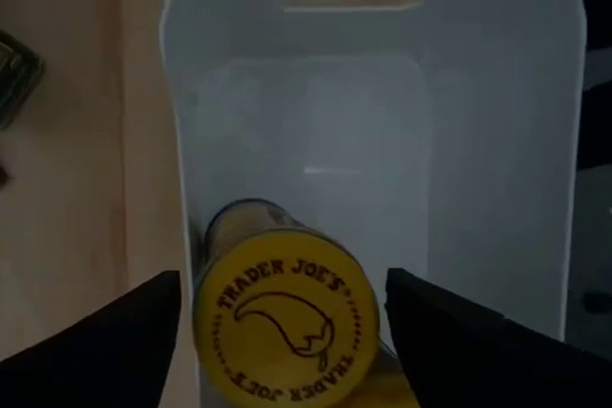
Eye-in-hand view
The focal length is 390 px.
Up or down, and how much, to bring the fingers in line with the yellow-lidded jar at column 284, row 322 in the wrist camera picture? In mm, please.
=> Go 2 mm down.
